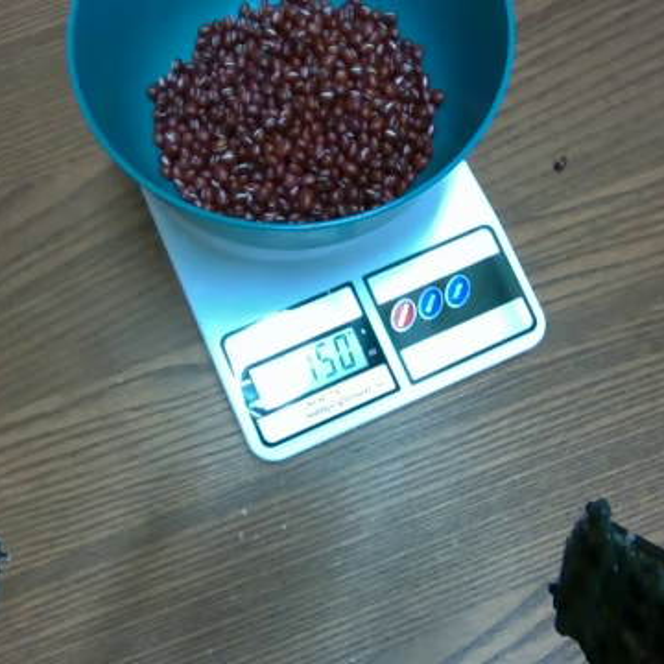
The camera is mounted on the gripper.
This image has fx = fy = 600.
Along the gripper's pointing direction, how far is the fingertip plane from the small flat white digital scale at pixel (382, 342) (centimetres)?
18.0 cm
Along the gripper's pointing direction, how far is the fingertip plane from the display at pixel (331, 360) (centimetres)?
17.5 cm
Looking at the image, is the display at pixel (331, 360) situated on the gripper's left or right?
right
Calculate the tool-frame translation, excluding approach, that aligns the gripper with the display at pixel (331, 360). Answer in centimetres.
right by 2.0 cm and down by 6.2 cm
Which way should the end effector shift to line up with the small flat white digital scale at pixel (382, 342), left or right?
right
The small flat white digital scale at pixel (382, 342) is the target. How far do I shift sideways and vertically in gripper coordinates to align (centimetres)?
right by 4.4 cm and down by 5.5 cm
